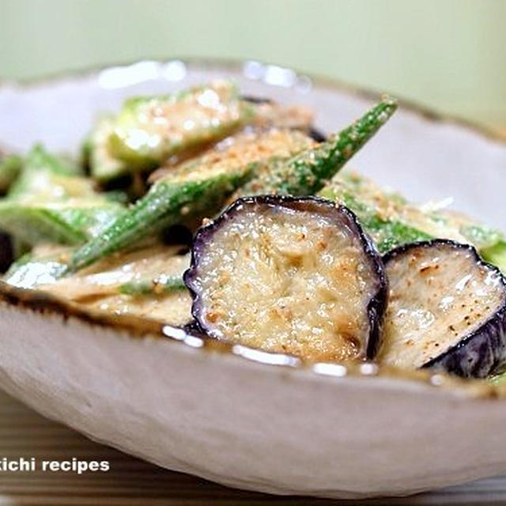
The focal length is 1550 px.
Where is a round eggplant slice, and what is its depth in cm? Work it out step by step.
Position in the image: (288, 279)
Endpoints: (194, 251), (383, 307)
Span in the image = sqrt((383 - 194)**2 + (307 - 251)**2) = 197 px
Real span ~ 3.9 cm
Distance from the camera = focal length * real span / span in the image = 1550 * 3.9 / 197 = 30.7 cm
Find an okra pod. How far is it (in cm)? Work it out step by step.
Position in the image: (193, 191)
Endpoints: (69, 267), (300, 132)
Span in the image = sqrt((300 - 69)**2 + (267 - 132)**2) = 268 px
Real span ~ 6.0 cm
Distance from the camera = focal length * real span / span in the image = 1550 * 6.0 / 268 = 34.7 cm
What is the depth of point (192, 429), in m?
0.272
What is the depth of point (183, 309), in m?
0.319
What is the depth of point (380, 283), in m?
0.297
